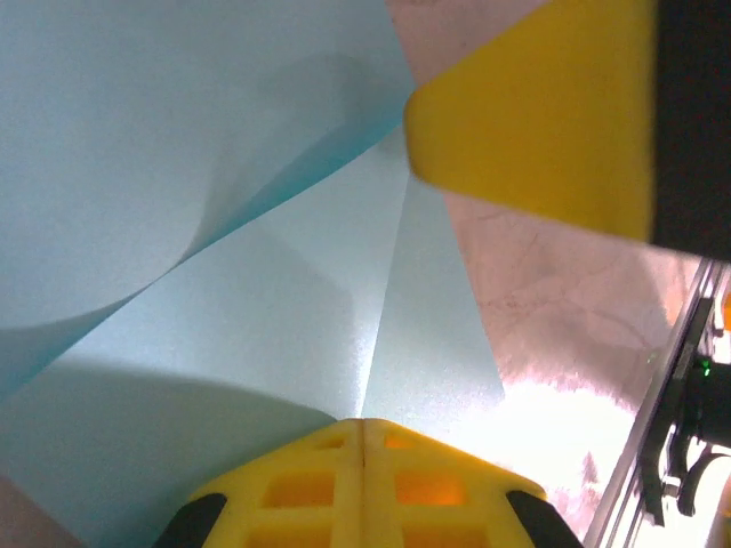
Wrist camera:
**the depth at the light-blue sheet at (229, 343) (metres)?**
The depth is 0.075 meters.

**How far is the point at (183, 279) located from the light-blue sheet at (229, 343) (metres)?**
Roughly 0.013 meters in a straight line.

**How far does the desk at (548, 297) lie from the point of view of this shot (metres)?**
The depth is 0.167 meters.

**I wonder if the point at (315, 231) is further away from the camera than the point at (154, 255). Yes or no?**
yes

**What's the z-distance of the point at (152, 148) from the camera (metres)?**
0.066 meters or so.

